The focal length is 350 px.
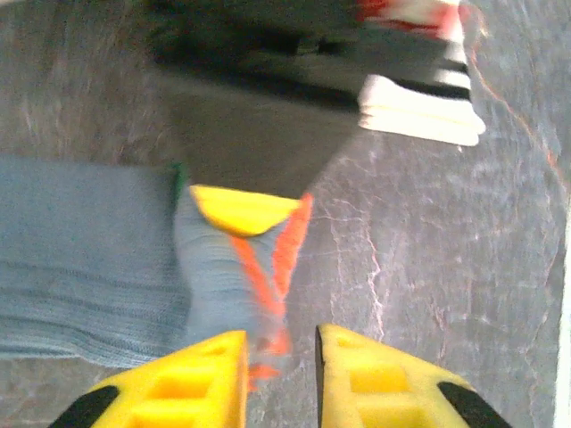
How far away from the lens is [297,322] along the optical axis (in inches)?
6.23

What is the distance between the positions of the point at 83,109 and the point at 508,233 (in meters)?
0.232

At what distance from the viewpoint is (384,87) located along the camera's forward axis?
19.1 cm

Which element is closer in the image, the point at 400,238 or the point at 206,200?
the point at 206,200

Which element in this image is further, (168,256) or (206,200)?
(168,256)

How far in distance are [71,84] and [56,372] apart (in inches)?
5.09

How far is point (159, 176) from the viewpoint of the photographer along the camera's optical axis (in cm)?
15.8

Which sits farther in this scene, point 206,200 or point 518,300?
point 518,300

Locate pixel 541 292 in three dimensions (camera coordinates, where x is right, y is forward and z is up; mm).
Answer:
(141, 189, -42)

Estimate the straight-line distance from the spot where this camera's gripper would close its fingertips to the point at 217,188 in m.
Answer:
0.050

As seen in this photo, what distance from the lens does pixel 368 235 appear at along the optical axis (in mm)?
177

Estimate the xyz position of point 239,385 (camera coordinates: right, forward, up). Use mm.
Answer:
(-9, 74, -36)

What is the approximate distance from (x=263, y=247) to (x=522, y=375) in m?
0.150

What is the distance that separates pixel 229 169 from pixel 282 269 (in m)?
0.050

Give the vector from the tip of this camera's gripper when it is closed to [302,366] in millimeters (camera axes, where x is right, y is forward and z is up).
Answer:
(8, 60, -32)

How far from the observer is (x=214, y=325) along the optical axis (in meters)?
0.113

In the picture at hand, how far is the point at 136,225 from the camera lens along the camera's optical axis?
151 mm

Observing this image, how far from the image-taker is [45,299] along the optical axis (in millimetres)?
137

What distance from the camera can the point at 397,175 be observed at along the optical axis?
0.626 feet

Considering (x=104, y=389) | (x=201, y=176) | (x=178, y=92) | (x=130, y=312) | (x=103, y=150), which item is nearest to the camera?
(x=104, y=389)

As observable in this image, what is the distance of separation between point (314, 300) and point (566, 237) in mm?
158

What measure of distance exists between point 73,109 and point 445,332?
209mm

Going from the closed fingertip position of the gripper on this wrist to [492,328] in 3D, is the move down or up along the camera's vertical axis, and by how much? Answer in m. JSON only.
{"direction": "down", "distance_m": 0.023}

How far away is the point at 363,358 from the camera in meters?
0.072

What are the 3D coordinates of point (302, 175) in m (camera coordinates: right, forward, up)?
(0.007, 0.106, 0.012)

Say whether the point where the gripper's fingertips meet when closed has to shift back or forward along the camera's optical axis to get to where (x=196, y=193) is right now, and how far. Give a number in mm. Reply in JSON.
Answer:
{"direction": "forward", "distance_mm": 18}

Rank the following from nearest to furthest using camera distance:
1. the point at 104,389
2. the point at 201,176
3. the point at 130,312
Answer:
1. the point at 104,389
2. the point at 201,176
3. the point at 130,312
